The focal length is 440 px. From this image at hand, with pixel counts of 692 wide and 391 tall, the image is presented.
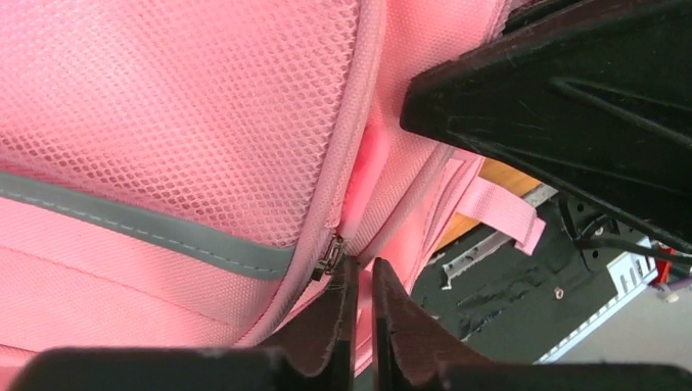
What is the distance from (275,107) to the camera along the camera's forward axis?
107 millimetres

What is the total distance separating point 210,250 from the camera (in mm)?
117

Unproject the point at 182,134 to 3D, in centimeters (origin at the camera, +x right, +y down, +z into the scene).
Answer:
(-4.0, -1.5, 11.2)

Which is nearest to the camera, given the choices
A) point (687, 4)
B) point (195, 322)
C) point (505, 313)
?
point (687, 4)

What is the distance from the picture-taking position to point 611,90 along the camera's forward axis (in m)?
0.091

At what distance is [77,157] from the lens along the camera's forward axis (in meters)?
0.115

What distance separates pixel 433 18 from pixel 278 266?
0.239 feet

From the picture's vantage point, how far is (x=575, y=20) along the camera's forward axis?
0.277 ft

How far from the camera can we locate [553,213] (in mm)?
313

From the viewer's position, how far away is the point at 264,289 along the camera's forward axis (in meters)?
0.119

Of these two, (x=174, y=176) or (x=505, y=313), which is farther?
(x=505, y=313)

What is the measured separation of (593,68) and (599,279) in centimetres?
29.5

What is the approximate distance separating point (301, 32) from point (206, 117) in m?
0.031

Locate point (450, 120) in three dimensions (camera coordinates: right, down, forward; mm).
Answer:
(25, -18, 107)

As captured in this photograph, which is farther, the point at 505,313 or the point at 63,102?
the point at 505,313

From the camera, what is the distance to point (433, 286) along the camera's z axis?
285 millimetres

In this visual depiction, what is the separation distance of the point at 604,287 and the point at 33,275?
35.9 cm
